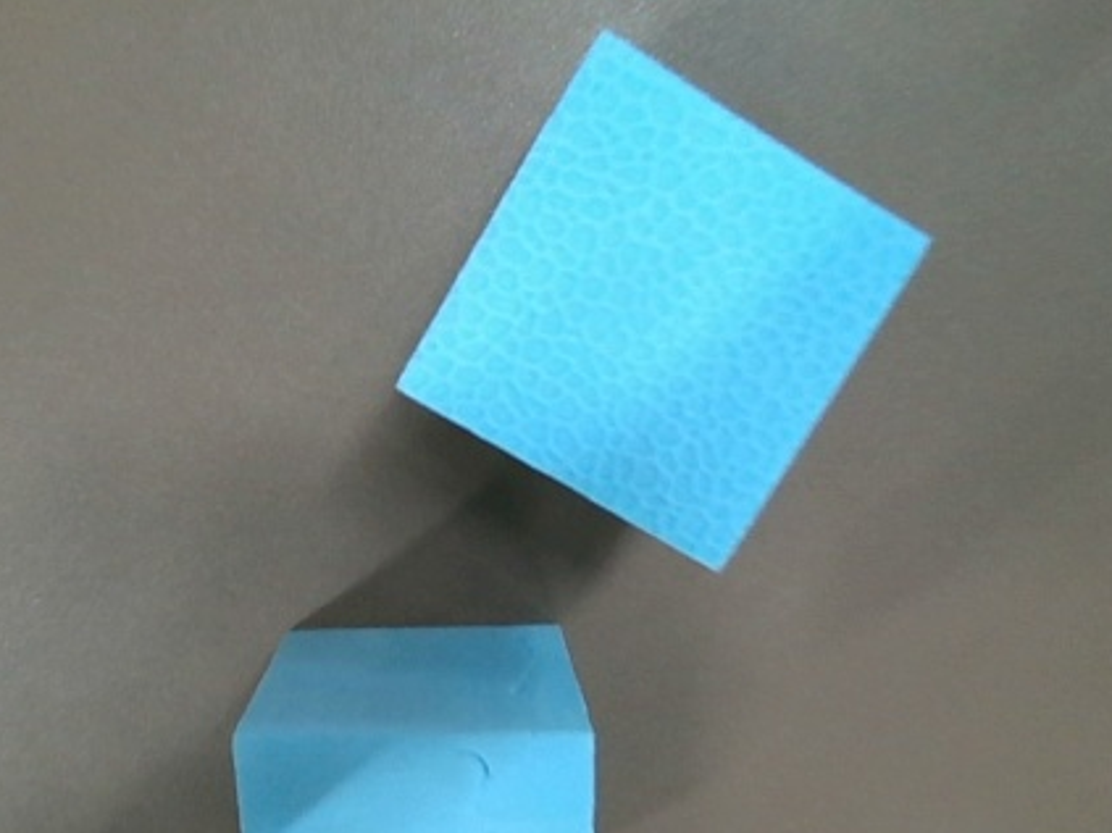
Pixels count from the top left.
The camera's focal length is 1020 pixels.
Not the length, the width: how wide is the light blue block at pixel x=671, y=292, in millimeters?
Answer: Around 59 millimeters across.
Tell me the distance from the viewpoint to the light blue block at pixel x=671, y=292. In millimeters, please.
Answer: Maybe 154 millimeters.
